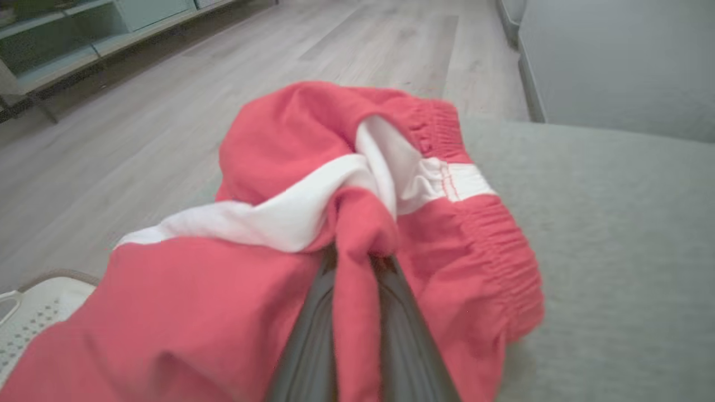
- 50cm: is the pale wood-plank floor at column 167, row 112 farther than that from the camera?
- Yes
- Can you tell how far point column 653, row 48 is from the camera? A rough figure will do.
- Close to 39cm.
- How distant is the pale wood-plank floor at column 167, row 112 from point column 655, row 381? A rough figure will do.
- 137cm
- So how far is point column 646, row 319 from point column 318, row 26? A rough figure will do.
- I'd say 204cm.
- Relative to the camera, is point column 166, row 148 farther off than point column 592, row 355?
- Yes
- Please give distance of point column 362, row 68 from point column 166, row 148. A rough figure will do.
- Best guess: 85cm.
- How far back from the lens is point column 646, row 319? A rough figure will do.
- The depth is 10cm.
- How far does the camera sit from point column 362, row 68? A rough figure will do.
- About 121cm.
